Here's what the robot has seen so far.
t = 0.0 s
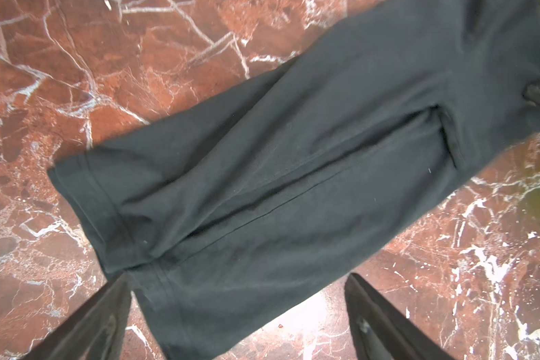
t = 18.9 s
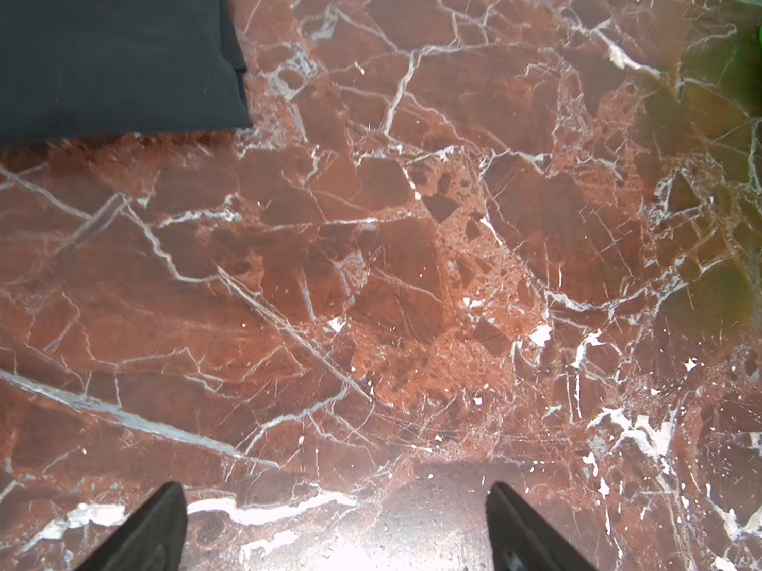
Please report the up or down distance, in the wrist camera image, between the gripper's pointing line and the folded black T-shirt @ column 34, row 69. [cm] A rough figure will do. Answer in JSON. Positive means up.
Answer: {"up_cm": 11}
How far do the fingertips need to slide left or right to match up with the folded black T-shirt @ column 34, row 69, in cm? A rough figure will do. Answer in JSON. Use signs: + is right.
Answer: {"right_cm": -17}
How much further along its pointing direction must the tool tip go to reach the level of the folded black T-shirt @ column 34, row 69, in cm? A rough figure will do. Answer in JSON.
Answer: {"estimate_cm": 18}
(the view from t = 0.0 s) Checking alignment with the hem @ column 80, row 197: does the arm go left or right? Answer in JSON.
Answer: {"estimate": "left"}
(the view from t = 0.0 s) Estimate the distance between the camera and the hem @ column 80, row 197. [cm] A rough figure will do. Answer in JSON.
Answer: {"estimate_cm": 22}
